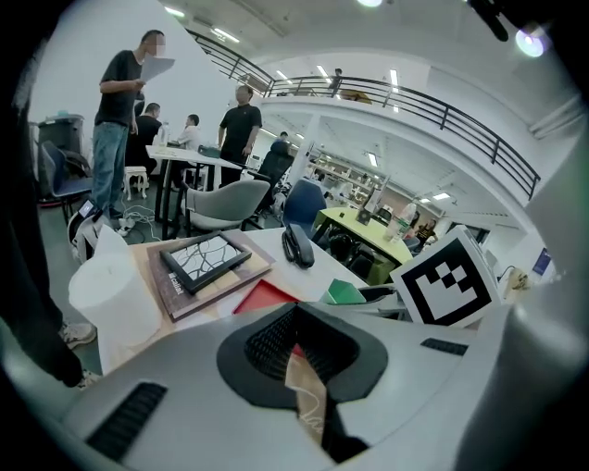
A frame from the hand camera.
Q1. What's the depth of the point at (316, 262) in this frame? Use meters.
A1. 0.446

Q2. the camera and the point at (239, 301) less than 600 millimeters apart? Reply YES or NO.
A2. YES.

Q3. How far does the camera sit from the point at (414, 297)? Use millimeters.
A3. 75

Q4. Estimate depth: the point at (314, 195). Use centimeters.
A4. 126.0

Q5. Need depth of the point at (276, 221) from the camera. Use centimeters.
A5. 213.5

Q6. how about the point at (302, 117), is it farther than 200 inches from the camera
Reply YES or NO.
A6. NO.

